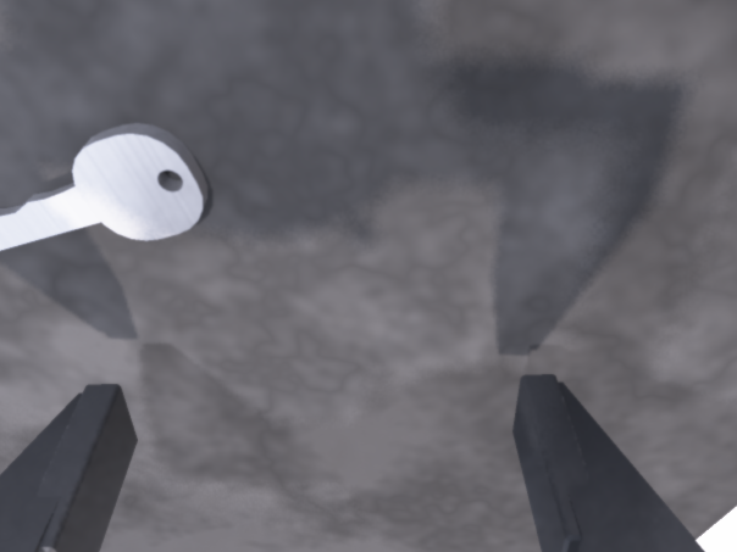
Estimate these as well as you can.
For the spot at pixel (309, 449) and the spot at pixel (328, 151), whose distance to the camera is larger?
spot at pixel (309, 449)
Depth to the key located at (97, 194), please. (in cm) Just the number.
10.8
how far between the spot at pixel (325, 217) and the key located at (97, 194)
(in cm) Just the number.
3.6
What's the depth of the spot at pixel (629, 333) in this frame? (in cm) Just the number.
12.7
